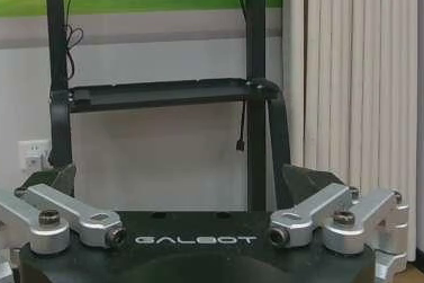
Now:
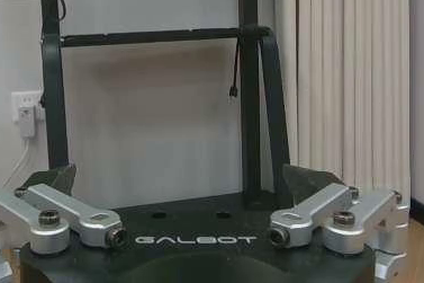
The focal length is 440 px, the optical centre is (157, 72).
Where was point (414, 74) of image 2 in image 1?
[421, 126]
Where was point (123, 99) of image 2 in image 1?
[129, 147]
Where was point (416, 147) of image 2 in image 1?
[422, 197]
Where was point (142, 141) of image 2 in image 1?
[148, 188]
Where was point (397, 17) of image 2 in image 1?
[405, 70]
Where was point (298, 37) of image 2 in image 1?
[306, 91]
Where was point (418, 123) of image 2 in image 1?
out of view
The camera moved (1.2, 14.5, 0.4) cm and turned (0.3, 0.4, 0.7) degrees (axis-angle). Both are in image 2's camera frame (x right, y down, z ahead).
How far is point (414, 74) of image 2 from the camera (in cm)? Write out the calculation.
In image 1: (421, 126)
Lens distortion: small
With the camera's turn undone = (421, 126) rotated by (-0.3, -0.4, -0.7) degrees = (418, 125)
Disparity in y = 125 - 74 = 51 px
Pixels from centre = 125 - 72 = 53 px
Depth = (focal length * move down - pixels from centre * move ahead) / disparity = (440 * 14.5 - 53 * 0.4) / 51 = (6380 - 21.2) / 51 = 6358.8 / 51 = 124.7 cm
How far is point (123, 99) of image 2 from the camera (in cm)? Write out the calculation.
In image 1: (129, 147)
Lens distortion: small
With the camera's turn undone = (129, 147) rotated by (-0.3, -0.4, -0.7) degrees = (127, 150)
Disparity in y = 150 - 99 = 51 px
Pixels from centre = 150 - 72 = 78 px
Depth = (focal length * move down - pixels from centre * move ahead) / disparity = (440 * 14.5 - 78 * 0.4) / 51 = (6380 - 31.2) / 51 = 6348.8 / 51 = 124.5 cm
